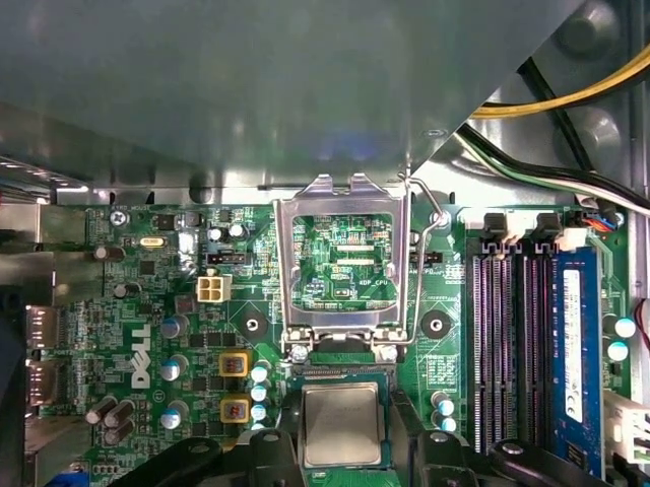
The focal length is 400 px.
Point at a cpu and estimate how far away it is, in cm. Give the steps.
Location: (344, 425)
Edges: (340, 383), (342, 466)
Apparent size = √((342 − 340)² + (466 − 383)²) = 83 px
True size ≈ 3.3 cm
Depth = focal length × true size / apparent size = 400 × 3.3 / 83 = 15.9 cm
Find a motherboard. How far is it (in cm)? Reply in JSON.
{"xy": [152, 304], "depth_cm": 16.7}
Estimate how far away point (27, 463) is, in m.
0.133
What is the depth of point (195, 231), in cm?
16.7
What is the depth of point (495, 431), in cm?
16.1
